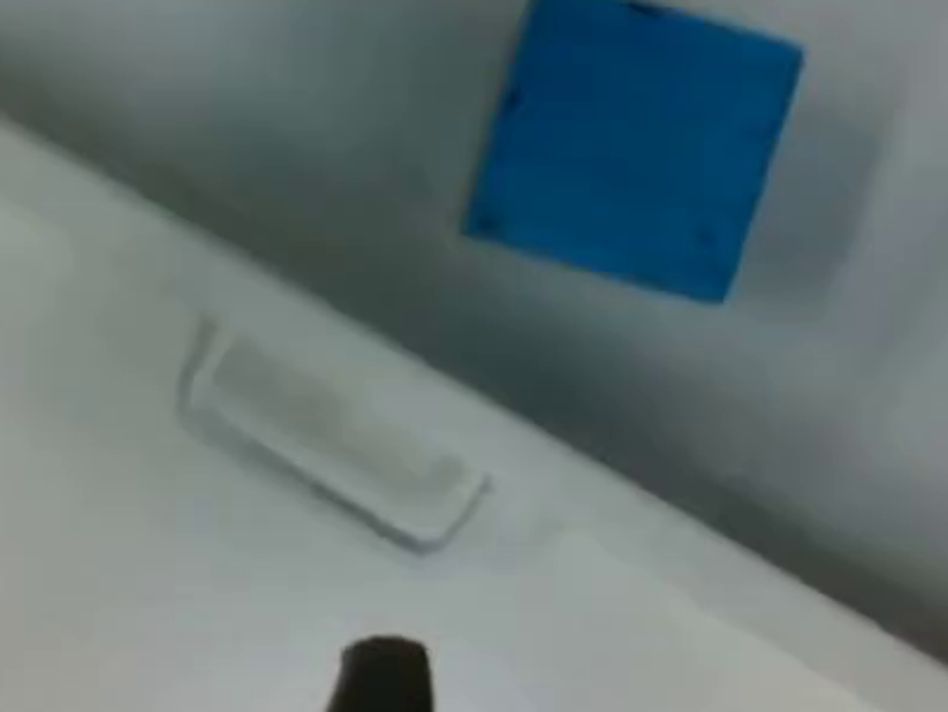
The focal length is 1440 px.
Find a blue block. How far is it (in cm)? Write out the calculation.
Location: (639, 121)
Edge pixels: (503, 101), (765, 180)
Size in the image = sqrt((765 - 503)**2 + (180 - 101)**2) = 274 px
Real size ~ 5.1 cm
Distance from the camera = focal length * real size / size in the image = 1440 * 5.1 / 274 = 26.8 cm
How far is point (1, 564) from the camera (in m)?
0.320
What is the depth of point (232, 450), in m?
0.321
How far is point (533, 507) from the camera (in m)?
0.320
